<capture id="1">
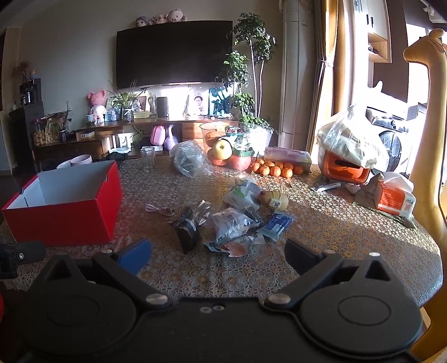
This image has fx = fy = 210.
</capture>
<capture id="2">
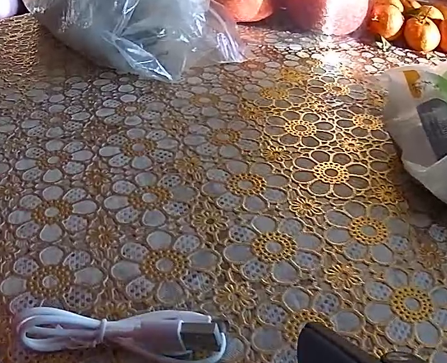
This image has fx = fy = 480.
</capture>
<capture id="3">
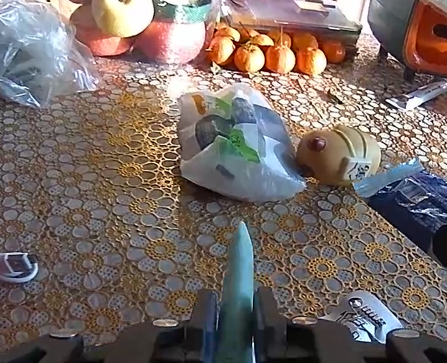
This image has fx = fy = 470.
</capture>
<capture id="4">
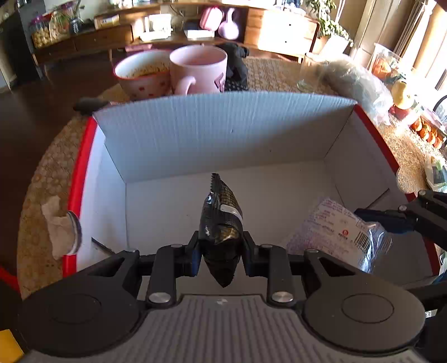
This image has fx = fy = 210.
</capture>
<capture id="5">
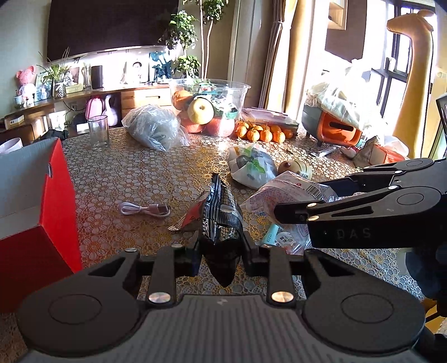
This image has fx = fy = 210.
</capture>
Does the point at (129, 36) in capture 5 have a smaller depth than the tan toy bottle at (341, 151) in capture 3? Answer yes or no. No.
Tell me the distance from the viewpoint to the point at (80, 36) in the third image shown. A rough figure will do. Roughly 0.50 m.
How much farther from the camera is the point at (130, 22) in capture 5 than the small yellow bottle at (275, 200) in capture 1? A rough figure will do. 0.74 m.
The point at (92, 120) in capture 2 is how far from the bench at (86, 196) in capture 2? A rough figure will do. Roughly 0.08 m.
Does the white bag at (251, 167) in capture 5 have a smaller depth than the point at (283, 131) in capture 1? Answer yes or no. Yes.
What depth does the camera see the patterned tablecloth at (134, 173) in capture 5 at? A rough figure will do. Roughly 0.38 m.
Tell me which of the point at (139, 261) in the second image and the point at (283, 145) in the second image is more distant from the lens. The point at (283, 145) in the second image.
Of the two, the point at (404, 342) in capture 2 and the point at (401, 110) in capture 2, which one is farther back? The point at (401, 110) in capture 2.
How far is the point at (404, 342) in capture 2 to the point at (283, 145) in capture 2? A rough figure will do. Roughly 0.14 m.
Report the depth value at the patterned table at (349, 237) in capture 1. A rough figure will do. Roughly 0.40 m.
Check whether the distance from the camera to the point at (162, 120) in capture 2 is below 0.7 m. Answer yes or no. Yes.
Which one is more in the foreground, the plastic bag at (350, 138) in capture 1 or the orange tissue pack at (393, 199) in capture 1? The orange tissue pack.
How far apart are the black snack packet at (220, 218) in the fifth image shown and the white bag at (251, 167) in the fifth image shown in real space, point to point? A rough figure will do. Roughly 0.24 m.
